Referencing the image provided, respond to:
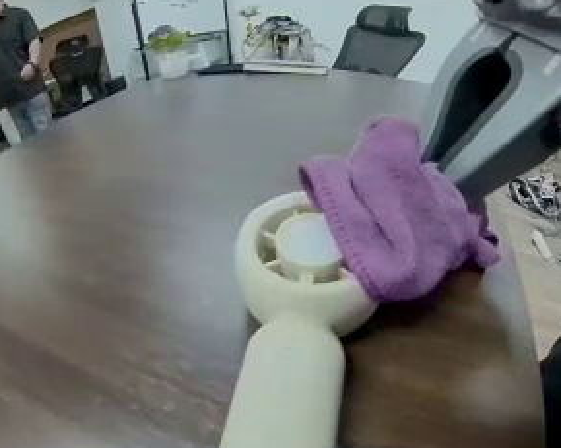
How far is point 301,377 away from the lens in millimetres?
89

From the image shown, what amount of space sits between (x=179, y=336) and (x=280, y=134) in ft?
0.96

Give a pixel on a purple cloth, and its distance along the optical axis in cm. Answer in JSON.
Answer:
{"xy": [396, 220], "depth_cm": 13.7}

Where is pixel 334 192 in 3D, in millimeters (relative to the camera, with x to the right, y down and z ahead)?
(27, -16, 149)

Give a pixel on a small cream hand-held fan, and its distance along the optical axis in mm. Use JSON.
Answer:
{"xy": [286, 400], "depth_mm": 83}

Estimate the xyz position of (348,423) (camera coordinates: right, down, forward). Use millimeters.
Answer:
(30, 82, 101)

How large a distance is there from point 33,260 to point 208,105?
39.6cm

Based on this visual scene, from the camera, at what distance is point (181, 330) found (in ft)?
0.46

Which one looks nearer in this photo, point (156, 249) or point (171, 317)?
point (171, 317)

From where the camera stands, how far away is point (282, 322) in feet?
0.34

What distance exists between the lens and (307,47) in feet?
8.21

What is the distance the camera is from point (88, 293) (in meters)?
0.16

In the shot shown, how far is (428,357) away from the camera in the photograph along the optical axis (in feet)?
0.42

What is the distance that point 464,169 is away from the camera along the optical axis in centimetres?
14.4

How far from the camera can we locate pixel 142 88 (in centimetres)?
74.8

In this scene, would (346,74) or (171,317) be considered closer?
(171,317)

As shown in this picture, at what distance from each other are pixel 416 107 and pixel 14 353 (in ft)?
2.12

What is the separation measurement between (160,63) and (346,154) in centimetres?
73.9
